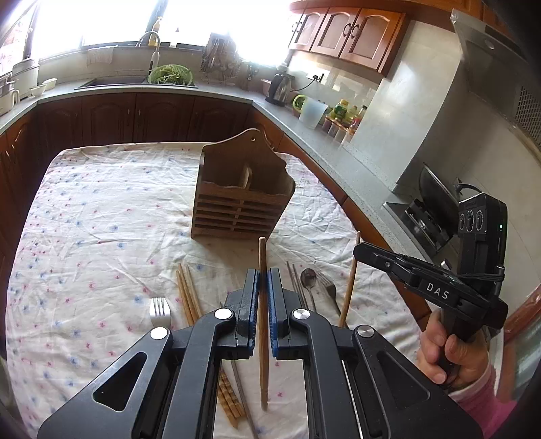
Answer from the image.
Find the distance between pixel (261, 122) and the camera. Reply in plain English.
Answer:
The camera sees pixel (261, 122) at a depth of 108.9 centimeters.
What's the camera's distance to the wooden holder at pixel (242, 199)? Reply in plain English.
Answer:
The depth of the wooden holder at pixel (242, 199) is 31.1 centimeters.
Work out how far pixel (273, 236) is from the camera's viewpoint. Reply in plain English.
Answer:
The z-distance from the camera to pixel (273, 236) is 41.8 centimeters.
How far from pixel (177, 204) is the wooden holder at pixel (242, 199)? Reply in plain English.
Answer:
In the real scene, the wooden holder at pixel (242, 199) and pixel (177, 204) are separated by 15.9 centimeters, point to point.
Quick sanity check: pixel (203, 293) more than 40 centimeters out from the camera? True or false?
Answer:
False.
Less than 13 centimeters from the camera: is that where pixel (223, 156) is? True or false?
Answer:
False.
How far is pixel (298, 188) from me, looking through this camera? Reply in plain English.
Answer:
From the look of it, pixel (298, 188) is 59.1 centimeters from the camera.
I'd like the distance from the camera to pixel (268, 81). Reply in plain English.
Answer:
Along the camera's viewing axis, pixel (268, 81) is 137.9 centimeters out.
